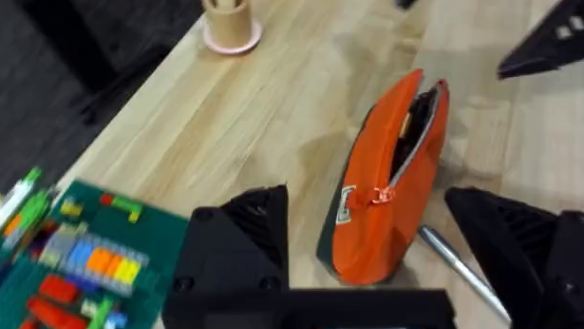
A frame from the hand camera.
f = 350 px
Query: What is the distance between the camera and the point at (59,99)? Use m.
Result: about 1.526 m
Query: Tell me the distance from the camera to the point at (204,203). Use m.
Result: about 0.373 m
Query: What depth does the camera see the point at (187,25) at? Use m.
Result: about 1.741 m
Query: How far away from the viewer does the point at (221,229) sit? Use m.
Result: about 0.129 m
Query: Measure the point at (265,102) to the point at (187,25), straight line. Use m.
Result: about 1.522 m
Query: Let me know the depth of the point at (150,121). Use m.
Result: about 0.424 m
